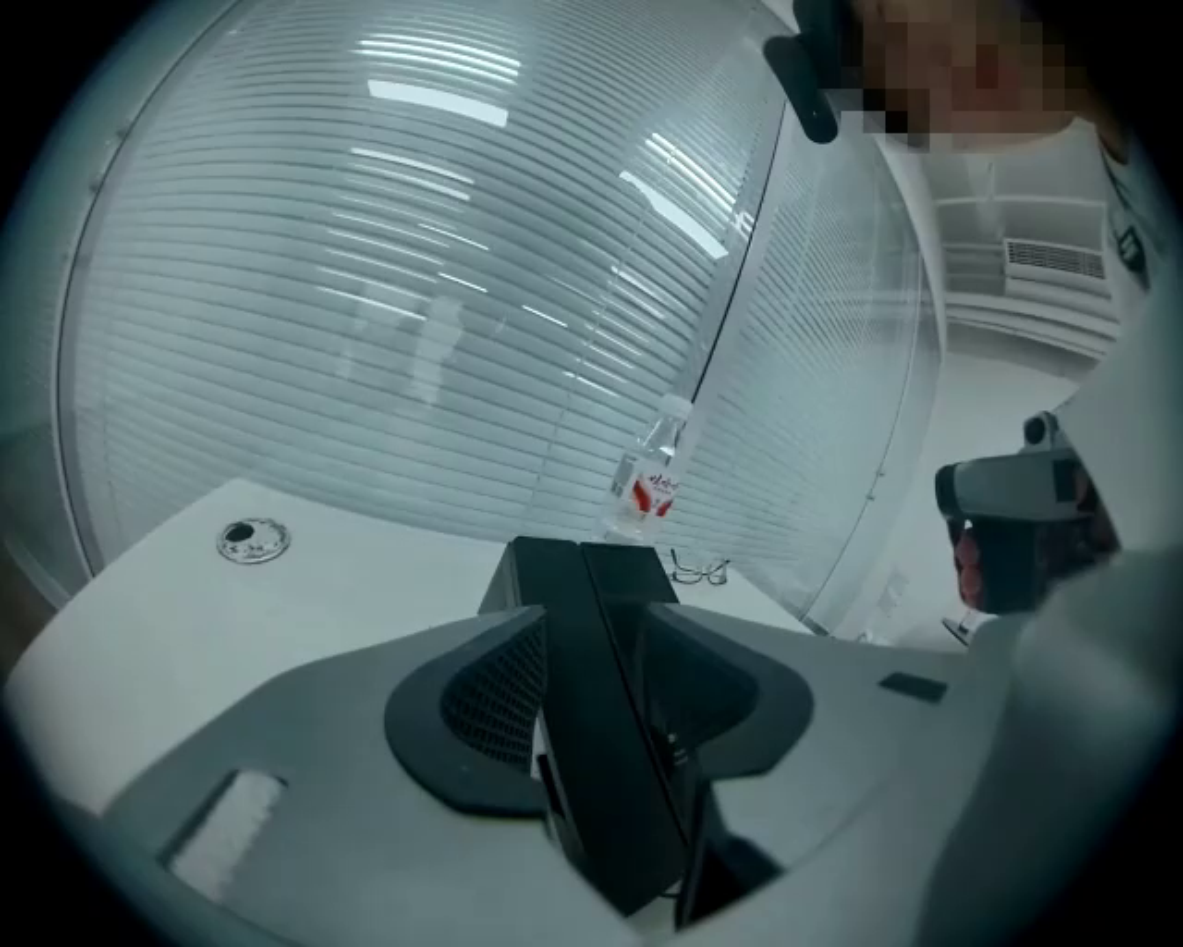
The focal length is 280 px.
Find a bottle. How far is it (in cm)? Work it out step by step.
Position in the image: (642, 489)
Edges: (622, 462), (676, 480)
Size in pixels = √((676 - 622)² + (480 - 462)²) = 57 px
True size ≈ 5.5 cm
Distance = focal length × true size / size in pixels = 280 × 5.5 / 57 = 27.0 cm
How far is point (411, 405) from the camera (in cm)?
26.7
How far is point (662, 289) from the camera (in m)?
0.327
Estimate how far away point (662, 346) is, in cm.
35.7
